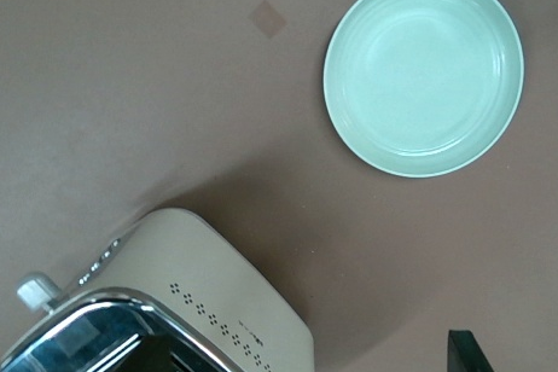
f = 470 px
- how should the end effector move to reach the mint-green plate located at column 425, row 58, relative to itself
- 94 millimeters to the right, 143 millimeters up and 320 millimeters forward
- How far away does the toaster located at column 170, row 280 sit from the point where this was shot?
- roughly 364 millimeters
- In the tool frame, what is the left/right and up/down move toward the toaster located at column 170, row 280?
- 123 millimeters to the left and 45 millimeters down
